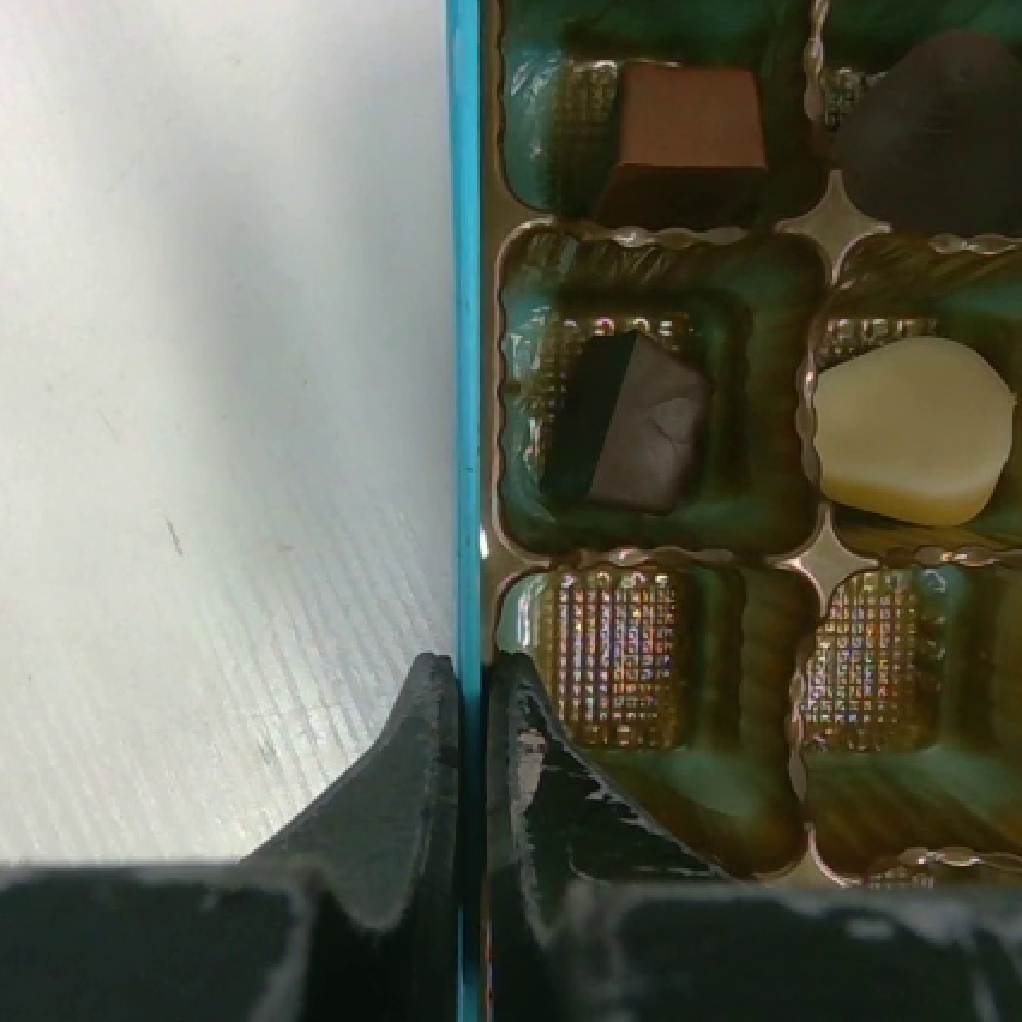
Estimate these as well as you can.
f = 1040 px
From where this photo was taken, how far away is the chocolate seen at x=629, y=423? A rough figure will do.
About 17 centimetres.
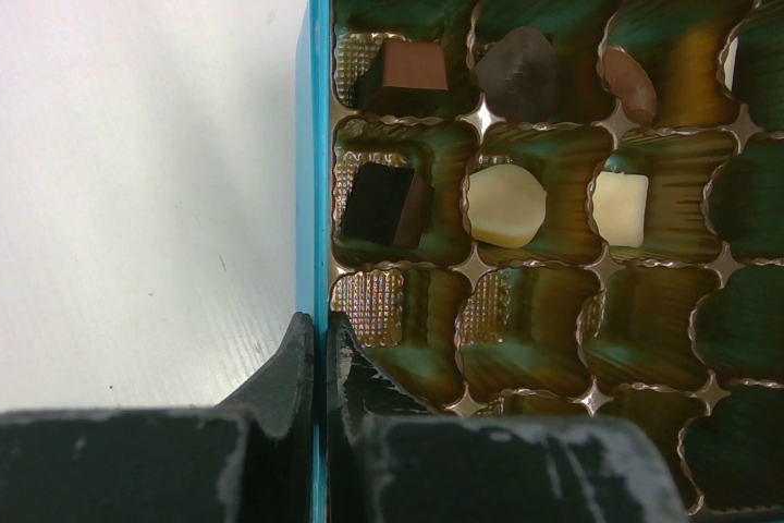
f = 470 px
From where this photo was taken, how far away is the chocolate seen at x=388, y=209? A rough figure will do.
About 18 centimetres.
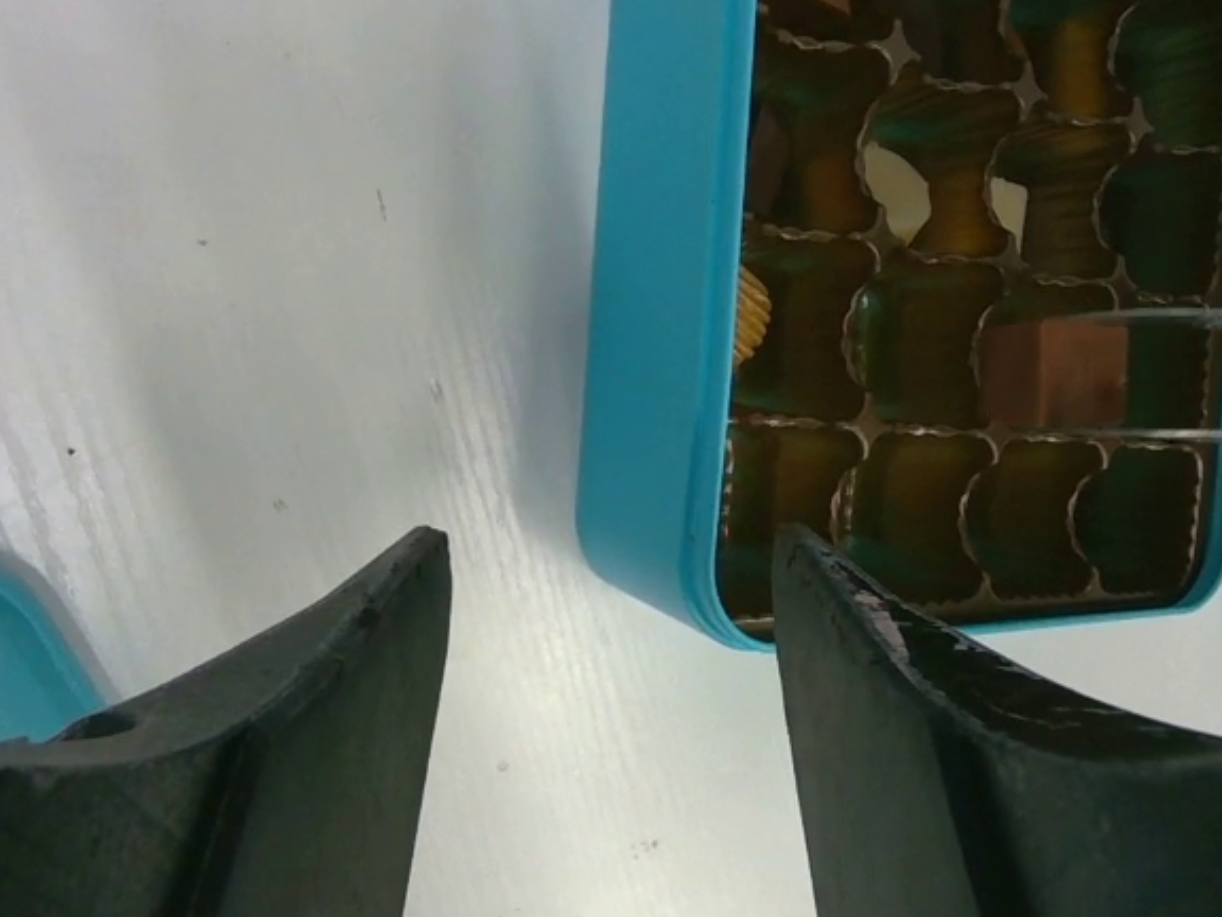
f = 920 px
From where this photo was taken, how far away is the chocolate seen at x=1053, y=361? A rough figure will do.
About 24 centimetres.
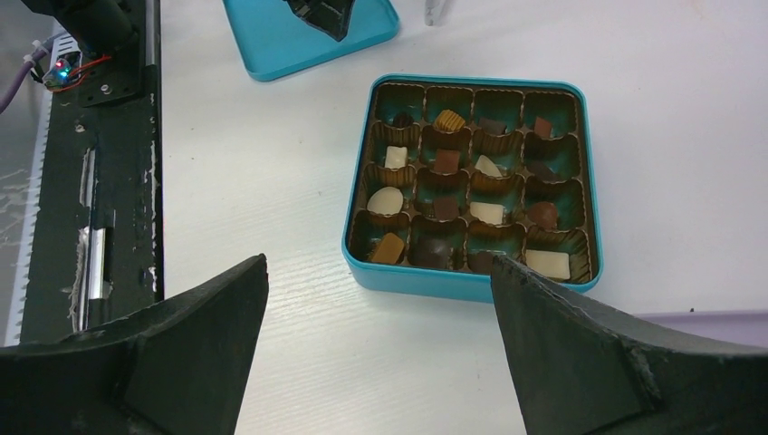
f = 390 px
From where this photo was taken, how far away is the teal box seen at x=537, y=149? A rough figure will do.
About 33 centimetres.
